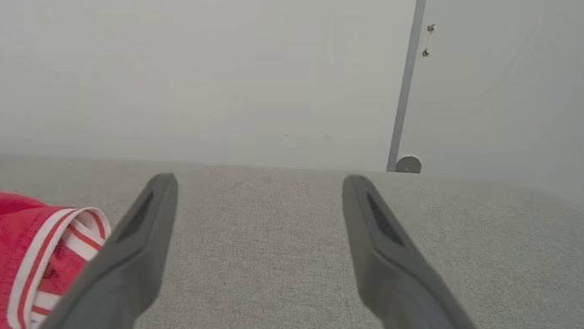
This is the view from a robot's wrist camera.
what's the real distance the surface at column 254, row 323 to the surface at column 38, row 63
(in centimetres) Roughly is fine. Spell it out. fifty-two centimetres
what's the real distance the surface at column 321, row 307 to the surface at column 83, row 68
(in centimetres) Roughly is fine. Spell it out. forty-nine centimetres
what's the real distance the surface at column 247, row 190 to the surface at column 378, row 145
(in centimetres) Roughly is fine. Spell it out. thirty-two centimetres
